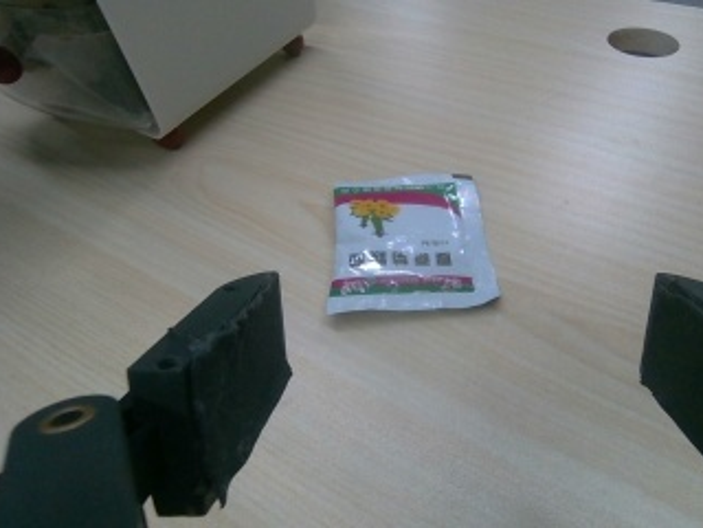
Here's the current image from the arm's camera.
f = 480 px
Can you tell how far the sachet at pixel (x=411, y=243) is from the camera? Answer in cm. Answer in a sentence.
The distance from the camera to the sachet at pixel (x=411, y=243) is 20.5 cm.

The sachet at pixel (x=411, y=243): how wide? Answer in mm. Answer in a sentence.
The span of the sachet at pixel (x=411, y=243) from edge to edge is 66 mm.

